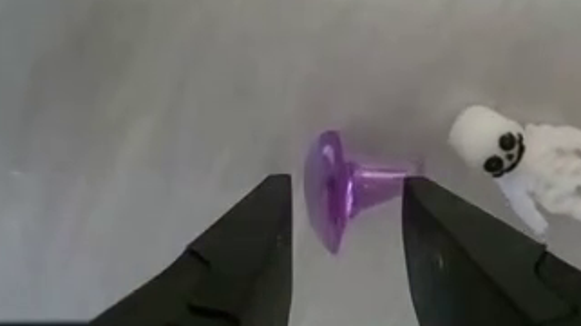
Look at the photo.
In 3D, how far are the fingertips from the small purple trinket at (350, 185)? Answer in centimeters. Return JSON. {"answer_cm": 0.4}
